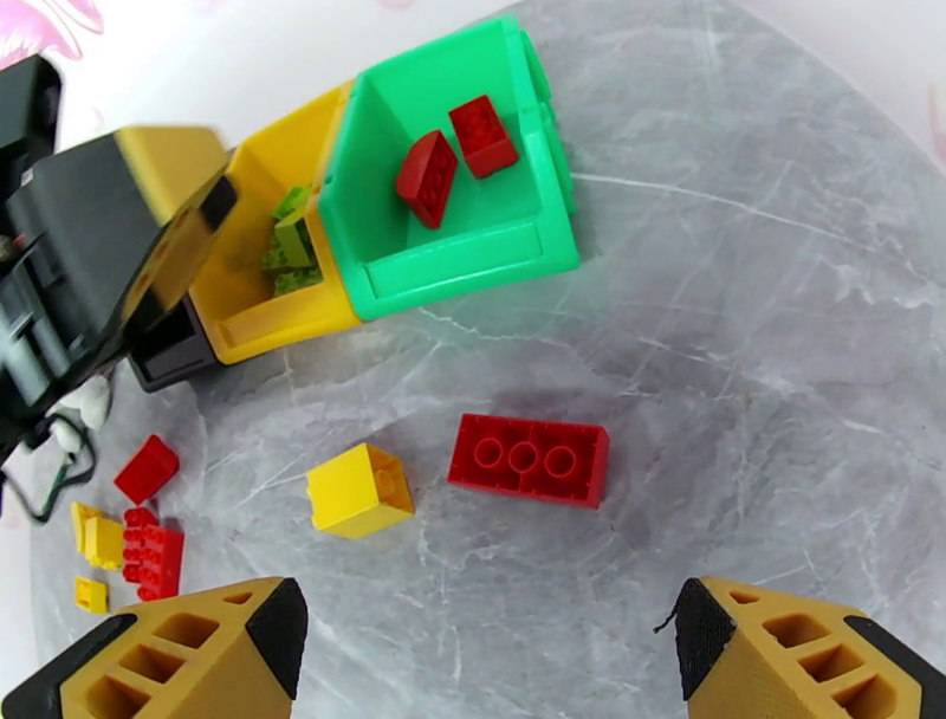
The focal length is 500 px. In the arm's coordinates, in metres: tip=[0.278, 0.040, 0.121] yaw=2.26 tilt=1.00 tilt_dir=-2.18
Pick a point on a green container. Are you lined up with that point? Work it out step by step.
Green container: pixel (504, 233)
Where the gripper would land if lowered vertically: (602, 597)
Gap right in the image ≈ -0.023 m
Gap up in the image ≈ 0.160 m
Image right, in the arm's axes = (cos(yaw), sin(yaw)) = (cos(2.26), sin(2.26)) = (-0.636, 0.772)
Image up, in the arm's axes = (-sin(yaw), cos(yaw)) = (-0.772, -0.636)
Move = gap right * image right + gap up * image up = -0.023 * (-0.636, 0.772) + 0.160 * (-0.772, -0.636) = (-0.109, -0.120) m
Target = tip + move = (0.278, 0.040) + (-0.109, -0.120) = (0.169, -0.080) m
Distance to move = sqrt((-0.109)^2 + (-0.120)^2) = 0.162 m
Lined up (within 0.02 m)? 0.162 >= 0.02, so no
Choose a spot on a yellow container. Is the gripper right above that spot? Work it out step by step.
Yellow container: pixel (247, 323)
Where the gripper would land if lowered vertically: (602, 597)
Gap right in the image ≈ -0.194 m
Gap up in the image ≈ 0.156 m
Image right, in the arm's axes = (cos(yaw), sin(yaw)) = (cos(2.26), sin(2.26)) = (-0.636, 0.772)
Image up, in the arm's axes = (-sin(yaw), cos(yaw)) = (-0.772, -0.636)
Move = gap right * image right + gap up * image up = -0.194 * (-0.636, 0.772) + 0.156 * (-0.772, -0.636) = (0.003, -0.249) m
Target = tip + move = (0.278, 0.040) + (0.003, -0.249) = (0.281, -0.209) m
Distance to move = sqrt(0.003^2 + (-0.249)^2) = 0.249 m
Lined up (within 0.02 m)? 0.249 >= 0.02, so no
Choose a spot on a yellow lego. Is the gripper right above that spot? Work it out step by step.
Yellow lego: pixel (360, 492)
Where the gripper would land if lowered vertically: (602, 597)
Gap right in the image ≈ -0.101 m
Gap up in the image ≈ 0.049 m
Image right, in the arm's axes = (cos(yaw), sin(yaw)) = (cos(2.26), sin(2.26)) = (-0.636, 0.772)
Image up, in the arm's axes = (-sin(yaw), cos(yaw)) = (-0.772, -0.636)
Move = gap right * image right + gap up * image up = -0.101 * (-0.636, 0.772) + 0.049 * (-0.772, -0.636) = (0.026, -0.109) m
Target = tip + move = (0.278, 0.040) + (0.026, -0.109) = (0.304, -0.069) m
Distance to move = sqrt(0.026^2 + (-0.109)^2) = 0.112 m
Lined up (within 0.02 m)? 0.112 >= 0.02, so no
